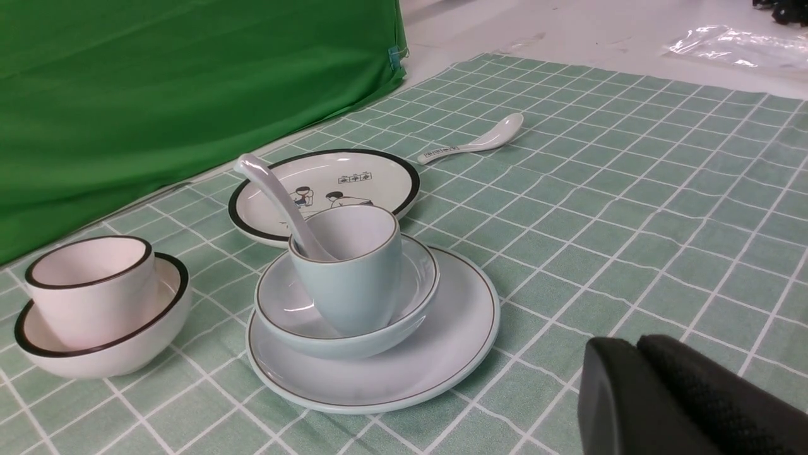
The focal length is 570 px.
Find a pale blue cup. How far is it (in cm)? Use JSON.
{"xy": [351, 285], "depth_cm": 35.3}
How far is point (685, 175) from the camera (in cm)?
57.8
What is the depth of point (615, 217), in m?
0.525
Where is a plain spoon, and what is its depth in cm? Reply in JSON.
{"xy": [503, 131], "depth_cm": 66.4}
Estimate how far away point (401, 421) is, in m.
0.350
